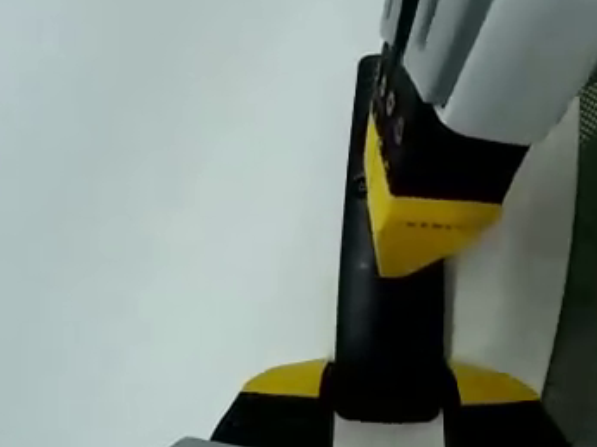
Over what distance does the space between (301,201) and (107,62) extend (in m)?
0.174

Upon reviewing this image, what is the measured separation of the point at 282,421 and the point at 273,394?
1.1cm

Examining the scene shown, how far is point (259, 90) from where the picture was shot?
0.174 meters

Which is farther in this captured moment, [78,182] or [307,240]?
[78,182]

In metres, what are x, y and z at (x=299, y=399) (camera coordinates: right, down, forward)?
(-0.002, 0.045, 0.087)

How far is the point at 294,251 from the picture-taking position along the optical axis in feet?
0.487

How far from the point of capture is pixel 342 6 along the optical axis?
0.182m

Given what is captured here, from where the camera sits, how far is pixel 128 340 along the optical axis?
153 mm

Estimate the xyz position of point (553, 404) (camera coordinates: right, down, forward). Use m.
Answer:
(0.097, 0.080, 0.111)

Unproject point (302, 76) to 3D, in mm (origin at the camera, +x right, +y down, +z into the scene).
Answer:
(0, -72, 171)

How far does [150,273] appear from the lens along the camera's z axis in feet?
0.522

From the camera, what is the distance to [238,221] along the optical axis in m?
0.157

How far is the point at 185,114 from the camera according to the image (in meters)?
0.179

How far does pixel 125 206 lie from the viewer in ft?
0.563

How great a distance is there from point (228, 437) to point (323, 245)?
88 mm

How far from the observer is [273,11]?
190mm

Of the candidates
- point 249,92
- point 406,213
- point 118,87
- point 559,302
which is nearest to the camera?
point 406,213

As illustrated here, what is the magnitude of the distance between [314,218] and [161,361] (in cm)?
9.5

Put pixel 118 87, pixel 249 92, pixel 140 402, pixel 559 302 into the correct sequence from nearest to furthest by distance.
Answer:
pixel 559 302 < pixel 140 402 < pixel 249 92 < pixel 118 87

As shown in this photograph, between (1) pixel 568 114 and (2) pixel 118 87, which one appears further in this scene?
(2) pixel 118 87

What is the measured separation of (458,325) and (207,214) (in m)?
0.114

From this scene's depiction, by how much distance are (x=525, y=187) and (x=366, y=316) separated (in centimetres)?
9.0
